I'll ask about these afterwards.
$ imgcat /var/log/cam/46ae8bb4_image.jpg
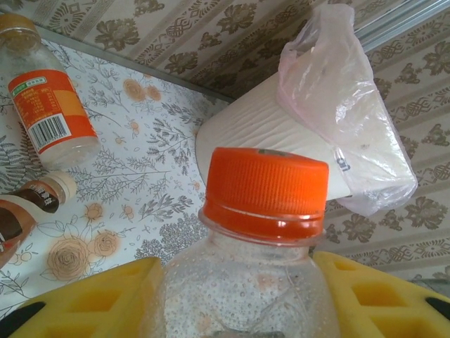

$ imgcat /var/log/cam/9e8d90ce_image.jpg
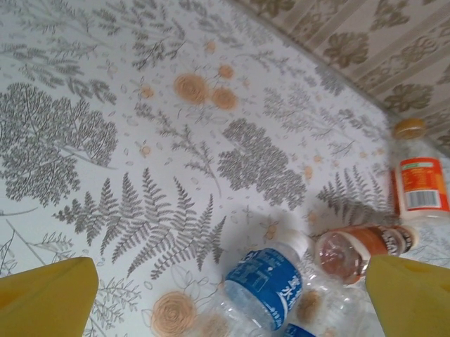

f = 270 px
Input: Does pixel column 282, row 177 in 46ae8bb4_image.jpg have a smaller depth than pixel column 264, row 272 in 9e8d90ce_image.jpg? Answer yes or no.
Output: Yes.
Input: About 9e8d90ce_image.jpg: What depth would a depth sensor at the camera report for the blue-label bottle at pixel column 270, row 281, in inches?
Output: 9.1
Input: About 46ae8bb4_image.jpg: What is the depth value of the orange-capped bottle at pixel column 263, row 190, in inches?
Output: 2.8
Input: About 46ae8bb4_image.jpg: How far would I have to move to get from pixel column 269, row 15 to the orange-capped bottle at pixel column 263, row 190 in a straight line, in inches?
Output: 19.3
